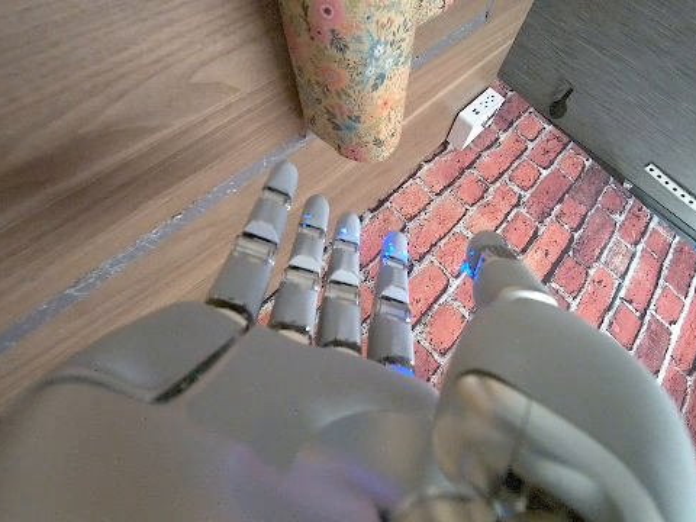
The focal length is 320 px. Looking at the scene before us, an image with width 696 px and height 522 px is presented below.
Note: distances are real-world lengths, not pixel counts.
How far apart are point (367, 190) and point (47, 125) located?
451 mm

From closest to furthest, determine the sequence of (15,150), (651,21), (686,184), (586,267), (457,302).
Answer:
(15,150)
(457,302)
(586,267)
(651,21)
(686,184)

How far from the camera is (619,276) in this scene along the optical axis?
0.667m

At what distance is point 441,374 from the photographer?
1.721 ft

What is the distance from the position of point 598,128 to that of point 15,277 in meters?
2.161

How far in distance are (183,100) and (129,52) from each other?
40 mm

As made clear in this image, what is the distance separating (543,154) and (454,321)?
0.517 meters

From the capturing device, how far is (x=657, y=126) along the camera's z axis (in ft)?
4.683

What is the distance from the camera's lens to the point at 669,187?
4.998 ft

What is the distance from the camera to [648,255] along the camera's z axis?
0.706m

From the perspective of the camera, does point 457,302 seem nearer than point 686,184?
Yes

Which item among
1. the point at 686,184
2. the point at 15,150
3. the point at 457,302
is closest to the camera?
the point at 15,150

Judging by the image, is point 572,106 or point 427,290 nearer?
point 427,290

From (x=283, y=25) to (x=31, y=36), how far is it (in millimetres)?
131

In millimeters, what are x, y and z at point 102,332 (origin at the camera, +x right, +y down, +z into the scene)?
(-220, 61, 309)

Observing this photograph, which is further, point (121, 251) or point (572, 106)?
point (572, 106)

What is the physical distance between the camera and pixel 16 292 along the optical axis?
227 millimetres

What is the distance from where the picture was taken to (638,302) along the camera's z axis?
0.646 m

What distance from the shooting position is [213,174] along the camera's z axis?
11.37 inches

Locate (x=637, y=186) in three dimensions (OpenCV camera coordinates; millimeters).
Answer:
(1560, -372, 1624)

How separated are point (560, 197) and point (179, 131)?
0.805 m

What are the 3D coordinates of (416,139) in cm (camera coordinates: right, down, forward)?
(13.1, -20.8, 60.1)

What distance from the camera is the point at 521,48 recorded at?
1668 mm
